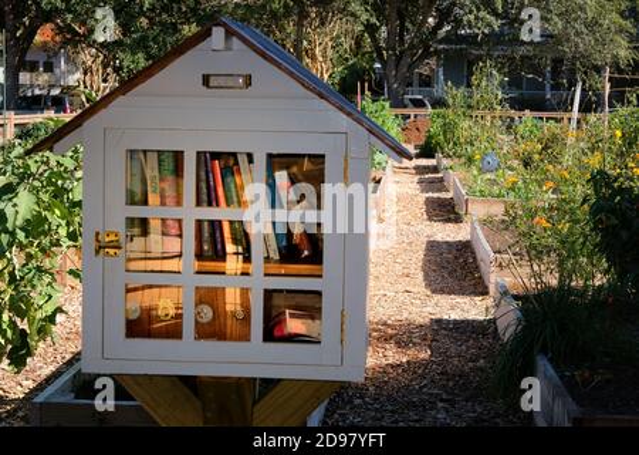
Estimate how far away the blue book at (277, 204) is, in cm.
423.8
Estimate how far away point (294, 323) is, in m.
4.26
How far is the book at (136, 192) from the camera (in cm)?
426.2
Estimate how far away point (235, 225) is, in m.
4.26
